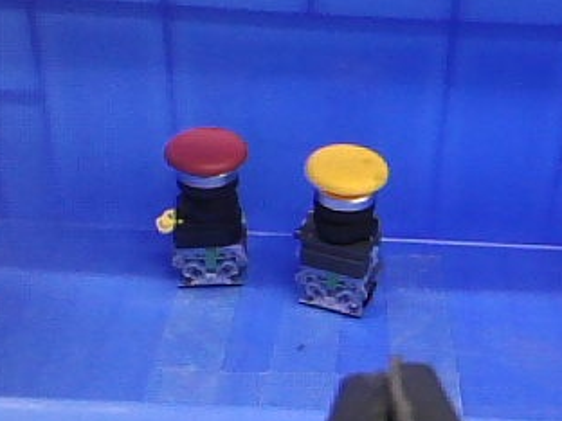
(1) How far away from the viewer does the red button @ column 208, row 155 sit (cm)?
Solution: Approx. 40.5 cm
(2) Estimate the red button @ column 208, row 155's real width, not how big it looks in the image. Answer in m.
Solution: Approx. 0.038 m
